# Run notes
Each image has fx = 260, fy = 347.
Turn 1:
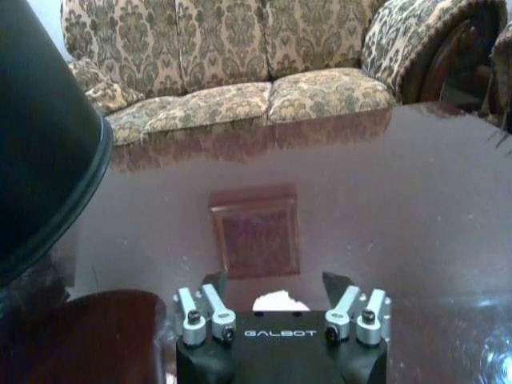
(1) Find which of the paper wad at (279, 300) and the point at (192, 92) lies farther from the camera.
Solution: The point at (192, 92)
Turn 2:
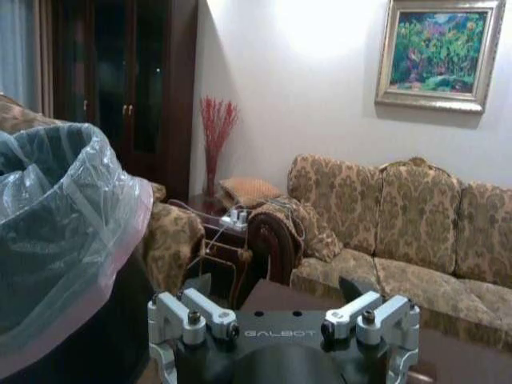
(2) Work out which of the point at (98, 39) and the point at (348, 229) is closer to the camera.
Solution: The point at (348, 229)
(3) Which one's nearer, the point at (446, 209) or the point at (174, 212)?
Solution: The point at (174, 212)
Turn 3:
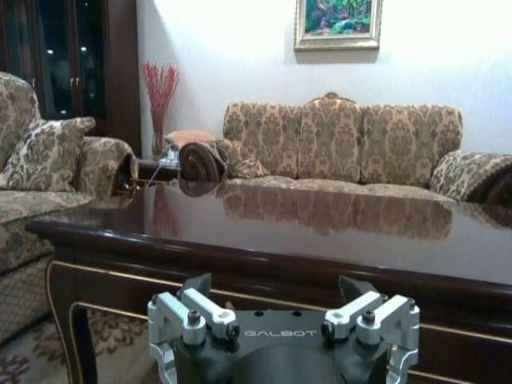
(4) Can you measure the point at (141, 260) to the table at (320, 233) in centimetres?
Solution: Approx. 50.8 cm
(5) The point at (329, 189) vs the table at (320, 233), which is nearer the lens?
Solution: The table at (320, 233)
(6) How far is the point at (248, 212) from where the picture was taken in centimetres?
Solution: Approx. 93.1 cm
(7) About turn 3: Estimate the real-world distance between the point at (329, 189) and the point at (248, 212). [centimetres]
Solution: Approx. 95.2 cm
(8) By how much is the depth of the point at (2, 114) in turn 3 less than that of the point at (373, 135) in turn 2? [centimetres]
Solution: 76.8 cm
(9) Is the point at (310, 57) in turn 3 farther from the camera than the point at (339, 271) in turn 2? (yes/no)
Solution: Yes
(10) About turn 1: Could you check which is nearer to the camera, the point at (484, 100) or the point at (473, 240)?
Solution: The point at (473, 240)
